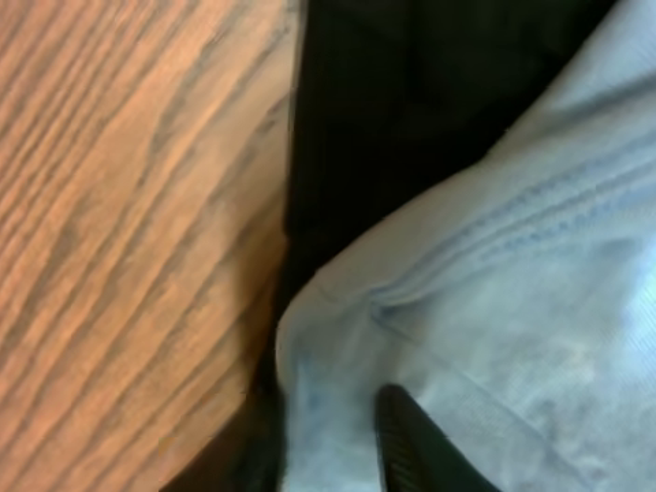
Given the black garment near (429, 96) and the point at (368, 432), return the one closer to the camera. Answer: The black garment near (429, 96)
Check whether the distance from the camera to the point at (465, 55) exceeds 4 cm. True or false? Answer: True
Judging from the image, how far is the point at (465, 55) from the black garment near (429, 96)? Round it. Answer: Approximately 1 cm
what is distance of the point at (384, 282) to the camera
Round it. Answer: Approximately 9 cm
Depth estimate for the point at (409, 365), please. Round it. Answer: Approximately 10 cm
How far is the point at (617, 257) from me, looking through this camera? Round it. Answer: Approximately 9 cm
